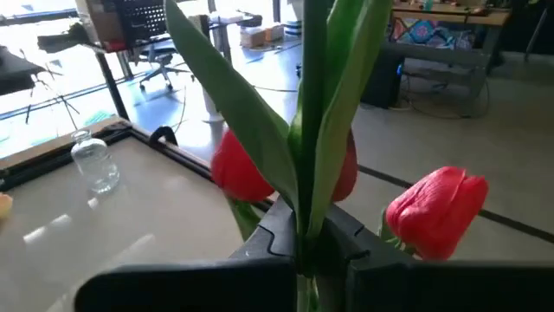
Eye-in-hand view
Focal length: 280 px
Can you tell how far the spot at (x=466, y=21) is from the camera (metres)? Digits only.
2.321
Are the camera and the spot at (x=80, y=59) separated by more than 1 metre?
yes
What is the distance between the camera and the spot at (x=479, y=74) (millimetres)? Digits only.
2699
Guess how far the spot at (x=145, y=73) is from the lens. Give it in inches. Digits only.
143.7
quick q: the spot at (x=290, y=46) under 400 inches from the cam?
yes
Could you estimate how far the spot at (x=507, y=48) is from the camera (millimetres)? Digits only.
3988
